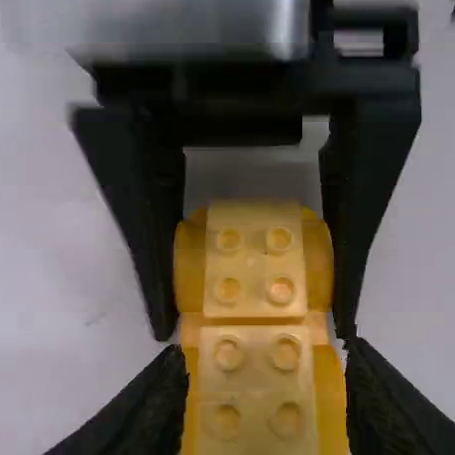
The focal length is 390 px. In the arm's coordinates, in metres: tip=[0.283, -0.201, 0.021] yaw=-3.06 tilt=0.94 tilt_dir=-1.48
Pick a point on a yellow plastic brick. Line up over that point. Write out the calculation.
Yellow plastic brick: pixel (256, 262)
Where the gripper would land: (265, 365)
Offset right in the image ≈ -0.002 m
Offset up in the image ≈ 0.033 m
Image right, in the arm's axes = (cos(yaw), sin(yaw)) = (cos(-3.06), sin(-3.06)) = (-0.997, -0.082)
Image up, in the arm's axes = (-sin(yaw), cos(yaw)) = (0.082, -0.997)
Move = offset right * image right + offset up * image up = -0.002 * (-0.997, -0.082) + 0.033 * (0.082, -0.997) = (0.005, -0.033) m
Goal = tip + move = (0.283, -0.201) + (0.005, -0.033) = (0.288, -0.234) m
Length of the move = sqrt(0.005^2 + (-0.033)^2) = 0.033 m
Already lined up (within 0.02 m)? 0.033 >= 0.02, so no
